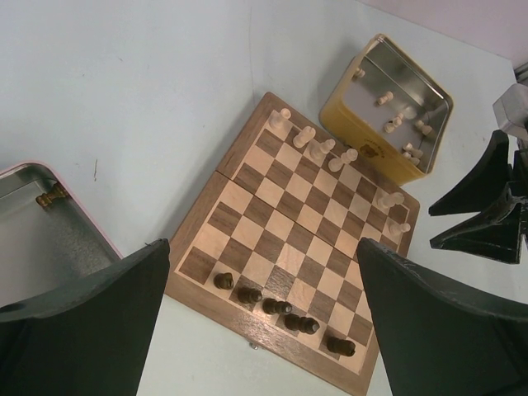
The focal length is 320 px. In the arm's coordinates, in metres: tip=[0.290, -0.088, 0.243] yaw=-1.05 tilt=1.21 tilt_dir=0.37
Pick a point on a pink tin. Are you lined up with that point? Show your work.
Pink tin: pixel (49, 239)
Spot straight below the gripper: (188, 271)
Error right in the picture: about -0.132 m
Error up in the picture: about 0.027 m
Picture right, in the arm's axes = (cos(yaw), sin(yaw)) = (cos(-1.05), sin(-1.05)) = (0.498, -0.867)
Picture up, in the arm's axes = (-sin(yaw), cos(yaw)) = (0.867, 0.498)
Move = error right * picture right + error up * picture up = -0.132 * (0.498, -0.867) + 0.027 * (0.867, 0.498) = (-0.042, 0.128) m
Target = tip + move = (0.290, -0.088) + (-0.042, 0.128) = (0.248, 0.040) m
Distance to move = sqrt((-0.042)^2 + 0.128^2) = 0.135 m
Lined up (within 0.02 m)? 0.135 >= 0.02, so no
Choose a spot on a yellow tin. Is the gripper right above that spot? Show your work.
Yellow tin: pixel (375, 154)
Spot straight below the gripper: (188, 271)
Error right in the picture: about 0.261 m
Error up in the picture: about 0.176 m
Picture right, in the arm's axes = (cos(yaw), sin(yaw)) = (cos(-1.05), sin(-1.05)) = (0.498, -0.867)
Picture up, in the arm's axes = (-sin(yaw), cos(yaw)) = (0.867, 0.498)
Move = error right * picture right + error up * picture up = 0.261 * (0.498, -0.867) + 0.176 * (0.867, 0.498) = (0.283, -0.139) m
Target = tip + move = (0.290, -0.088) + (0.283, -0.139) = (0.573, -0.227) m
Distance to move = sqrt(0.283^2 + (-0.139)^2) = 0.315 m
Lined up (within 0.02 m)? 0.315 >= 0.02, so no
